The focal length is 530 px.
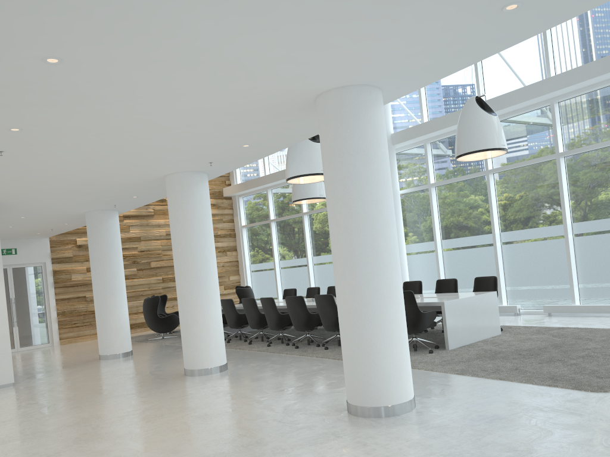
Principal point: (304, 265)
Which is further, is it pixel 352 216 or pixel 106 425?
pixel 106 425

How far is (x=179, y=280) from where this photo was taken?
8.05m

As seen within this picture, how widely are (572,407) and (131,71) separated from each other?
462 centimetres

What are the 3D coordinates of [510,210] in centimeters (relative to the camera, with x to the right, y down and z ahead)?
(446, -119, 1147)

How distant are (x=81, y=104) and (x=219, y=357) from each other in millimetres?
4498

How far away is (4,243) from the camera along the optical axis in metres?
14.4

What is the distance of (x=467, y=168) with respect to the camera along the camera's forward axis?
1222 cm

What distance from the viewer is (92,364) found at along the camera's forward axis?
10450mm

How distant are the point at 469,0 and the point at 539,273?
342 inches

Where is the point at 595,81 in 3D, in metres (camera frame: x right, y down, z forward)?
(5.28, -3.34, 9.61)

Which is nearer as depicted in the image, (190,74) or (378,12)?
(378,12)

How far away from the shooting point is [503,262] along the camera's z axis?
38.4 ft

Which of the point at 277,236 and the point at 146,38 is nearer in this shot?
the point at 146,38

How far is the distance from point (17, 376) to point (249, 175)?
34.8 ft

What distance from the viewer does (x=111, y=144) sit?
6.07 meters

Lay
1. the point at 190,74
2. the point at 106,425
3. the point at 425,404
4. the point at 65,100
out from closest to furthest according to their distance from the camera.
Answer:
the point at 190,74
the point at 65,100
the point at 425,404
the point at 106,425

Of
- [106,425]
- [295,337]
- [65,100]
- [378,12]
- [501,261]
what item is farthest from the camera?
[501,261]

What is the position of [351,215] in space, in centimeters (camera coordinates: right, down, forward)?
(44, -46, 492)

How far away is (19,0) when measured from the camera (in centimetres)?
295

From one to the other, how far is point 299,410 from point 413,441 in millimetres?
1578

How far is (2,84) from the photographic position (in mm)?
4064

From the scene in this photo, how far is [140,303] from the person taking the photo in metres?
16.5

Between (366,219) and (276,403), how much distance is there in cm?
234
